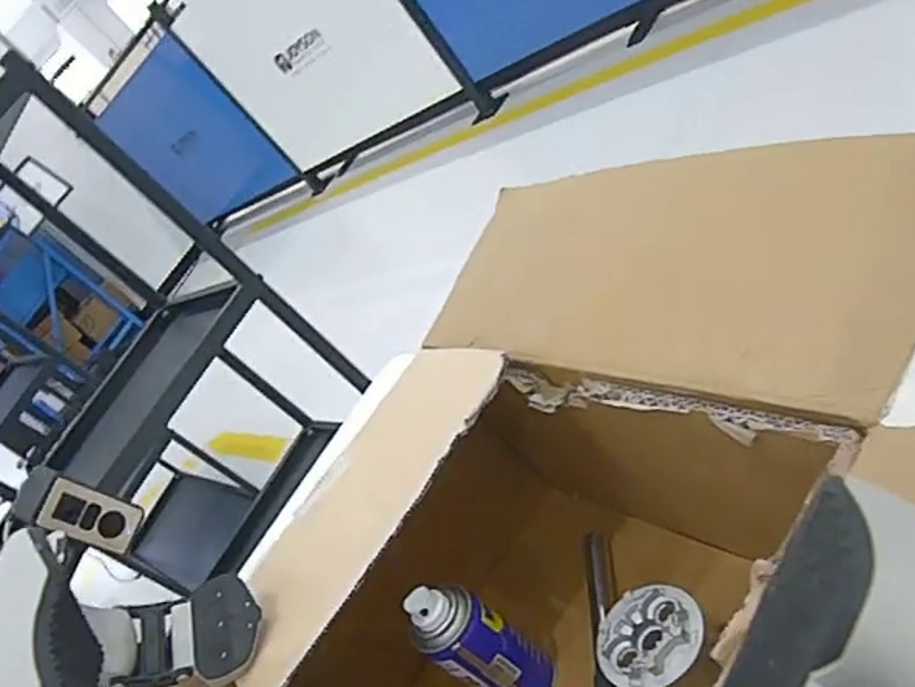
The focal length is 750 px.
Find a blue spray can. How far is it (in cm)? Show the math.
Position in the image: (485, 649)
Edge pixels: (454, 676), (501, 617)
Size in pixels = √((501 − 454)² + (676 − 617)²) = 75 px
True size ≈ 4.2 cm
Distance from the camera = focal length × true size ÷ size in pixels = 750 × 4.2 ÷ 75 = 42.0 cm
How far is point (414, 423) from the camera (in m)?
0.434
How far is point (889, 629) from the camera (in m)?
0.077
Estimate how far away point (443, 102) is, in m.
2.953
